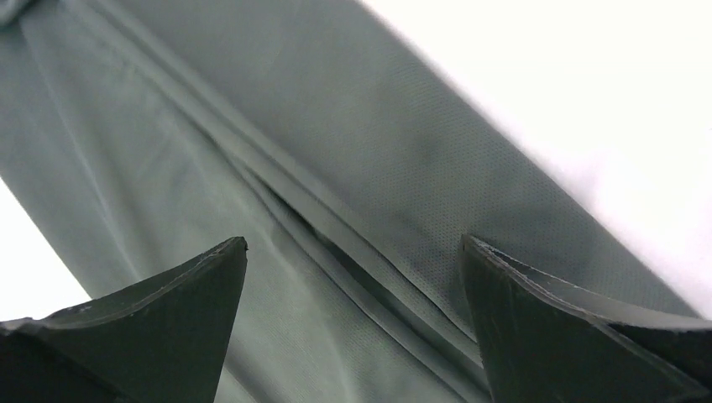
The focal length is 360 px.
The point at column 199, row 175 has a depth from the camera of 7.3 inches.
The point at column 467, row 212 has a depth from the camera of 5.9 inches.
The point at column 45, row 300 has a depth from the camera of 9.0 inches.
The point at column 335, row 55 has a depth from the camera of 6.3 inches.
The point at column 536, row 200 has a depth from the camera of 5.6 inches.
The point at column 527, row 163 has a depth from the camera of 5.6 inches.
